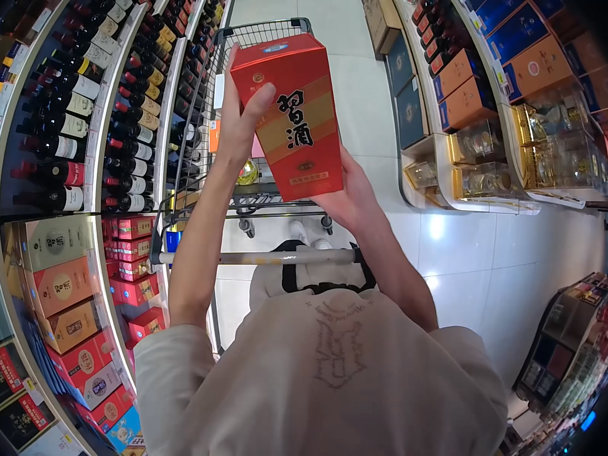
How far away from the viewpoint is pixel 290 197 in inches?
13.94

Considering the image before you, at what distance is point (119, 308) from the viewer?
0.978 m

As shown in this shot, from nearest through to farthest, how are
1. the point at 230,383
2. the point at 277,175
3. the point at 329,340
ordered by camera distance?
1. the point at 230,383
2. the point at 329,340
3. the point at 277,175

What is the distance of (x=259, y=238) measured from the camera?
1.395 meters

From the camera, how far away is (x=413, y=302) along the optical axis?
0.352 meters

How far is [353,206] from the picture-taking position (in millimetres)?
332

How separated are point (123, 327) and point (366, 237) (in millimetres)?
1417

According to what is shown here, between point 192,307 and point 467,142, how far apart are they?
3.779 ft

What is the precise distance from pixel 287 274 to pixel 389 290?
0.225m

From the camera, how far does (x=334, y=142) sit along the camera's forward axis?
11.06 inches

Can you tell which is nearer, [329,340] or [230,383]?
[230,383]

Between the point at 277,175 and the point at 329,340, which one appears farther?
the point at 277,175

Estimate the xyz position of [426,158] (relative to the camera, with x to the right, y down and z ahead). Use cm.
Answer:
(71.9, -40.3, 118.9)

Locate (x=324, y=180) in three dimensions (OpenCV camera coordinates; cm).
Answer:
(3.1, -6.9, 33.7)

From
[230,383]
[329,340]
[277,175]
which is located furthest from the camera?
[277,175]

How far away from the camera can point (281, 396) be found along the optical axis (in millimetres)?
188

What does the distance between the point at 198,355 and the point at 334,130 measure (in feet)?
1.087

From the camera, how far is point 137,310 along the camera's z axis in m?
0.995

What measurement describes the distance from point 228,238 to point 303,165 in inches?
48.62

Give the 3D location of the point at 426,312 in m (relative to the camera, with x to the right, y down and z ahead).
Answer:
(0.218, 0.149, 0.354)

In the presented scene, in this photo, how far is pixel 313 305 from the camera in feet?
1.022

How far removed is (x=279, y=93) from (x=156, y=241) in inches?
18.52
